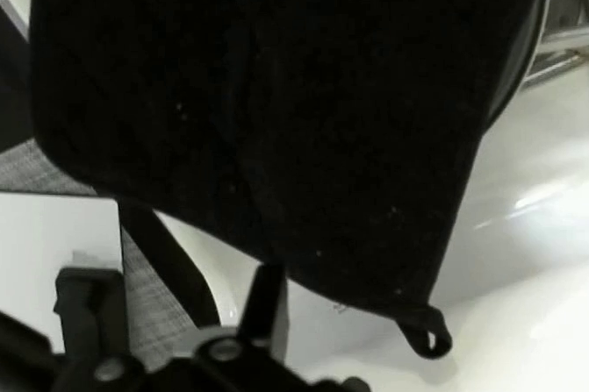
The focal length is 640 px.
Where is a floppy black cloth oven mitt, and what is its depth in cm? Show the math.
Position in the image: (274, 42)
Edges: (35, 130), (484, 130)
Span in the image = 484 - 35 = 449 px
Real span ≈ 17.4 cm
Depth = focal length * real span / span in the image = 640 * 17.4 / 449 = 24.8 cm
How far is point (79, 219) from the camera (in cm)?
59.2
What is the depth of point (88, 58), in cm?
24.2
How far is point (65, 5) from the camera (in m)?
0.232
